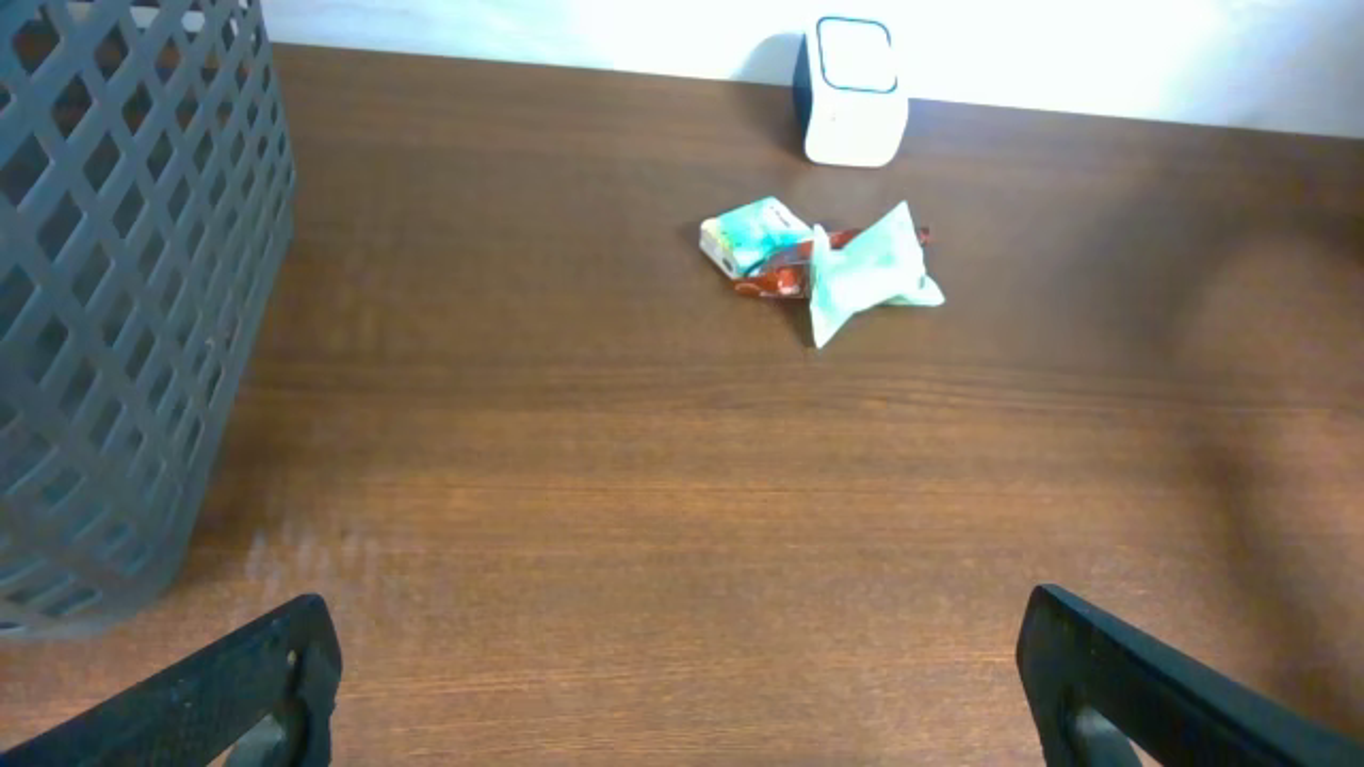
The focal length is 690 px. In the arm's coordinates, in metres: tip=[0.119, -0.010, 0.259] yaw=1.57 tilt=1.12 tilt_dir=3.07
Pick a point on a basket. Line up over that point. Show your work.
Basket: at (143, 137)
Where the gripper would land: below the picture
Offset right in the picture ≈ -0.208 m
Offset up in the picture ≈ 0.216 m
Picture right, in the arm's axes = (cos(yaw), sin(yaw)) = (cos(1.57), sin(1.57)) = (0.001, 1.000)
Picture up, in the arm's axes = (-sin(yaw), cos(yaw)) = (-1.000, 0.001)
Move = offset right × picture right + offset up × picture up = -0.208 × (0.001, 1.000) + 0.216 × (-1.000, 0.001) = (-0.216, -0.208) m
Goal = tip + move = (0.119, -0.010) + (-0.216, -0.208) = (-0.097, -0.218) m
Distance to move = √((-0.216)² + (-0.208)²) = 0.300 m
Lined up before moving (within 0.02 m)? 0.300 ≥ 0.02, so no
